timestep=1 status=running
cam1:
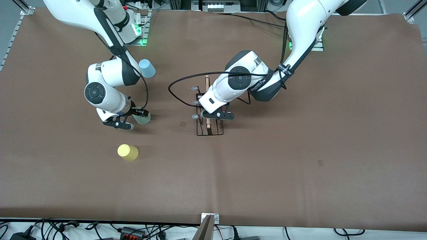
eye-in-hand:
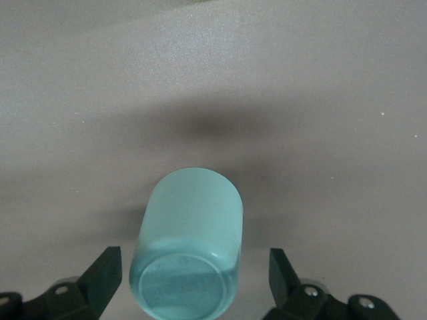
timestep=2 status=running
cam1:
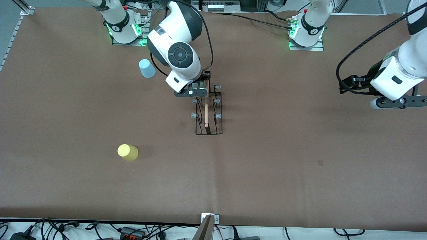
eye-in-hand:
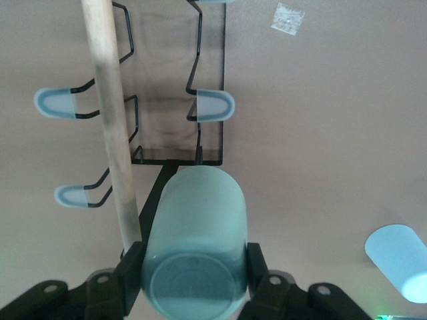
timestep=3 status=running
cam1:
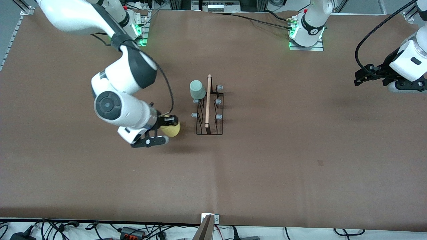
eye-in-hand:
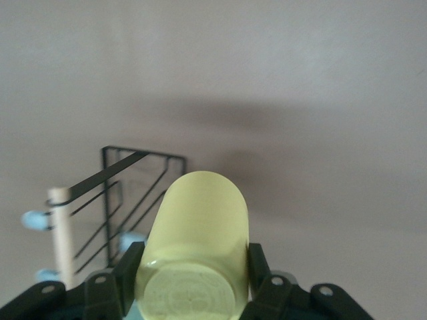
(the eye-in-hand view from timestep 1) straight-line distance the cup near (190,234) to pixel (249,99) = 10.3 cm
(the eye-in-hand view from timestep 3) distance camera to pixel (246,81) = 33.1 cm
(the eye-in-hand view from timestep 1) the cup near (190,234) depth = 12.9 cm
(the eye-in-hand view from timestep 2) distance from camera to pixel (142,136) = 33.4 cm
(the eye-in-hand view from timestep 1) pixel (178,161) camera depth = 19.6 cm
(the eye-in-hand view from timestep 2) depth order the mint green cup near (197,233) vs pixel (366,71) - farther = pixel (366,71)
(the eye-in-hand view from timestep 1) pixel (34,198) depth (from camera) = 20.5 cm
